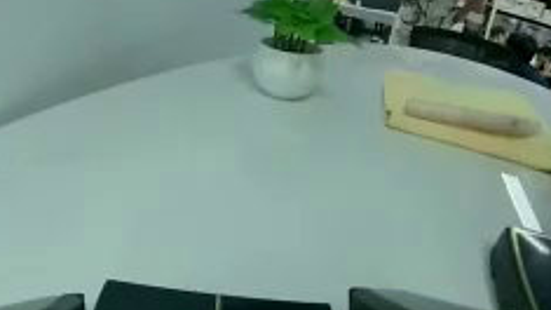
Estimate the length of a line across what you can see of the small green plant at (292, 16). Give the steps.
Physical span ≈ 8.1 cm
Opposite edges: (252, 2), (352, 38)
Span in pixels = sqrt((352 - 252)^2 + (38 - 2)^2) = 106 px
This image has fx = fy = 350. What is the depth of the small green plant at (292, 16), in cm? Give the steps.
Depth = focal length * physical span / span in pixels = 350 * 8.1 / 106 = 26.7 cm
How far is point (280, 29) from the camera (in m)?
0.25
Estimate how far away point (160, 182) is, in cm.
18.8
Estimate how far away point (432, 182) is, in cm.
21.1
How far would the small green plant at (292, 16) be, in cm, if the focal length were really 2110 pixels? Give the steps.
Depth = focal length * physical span / span in pixels = 2110 * 8.1 / 106 = 161.2 cm
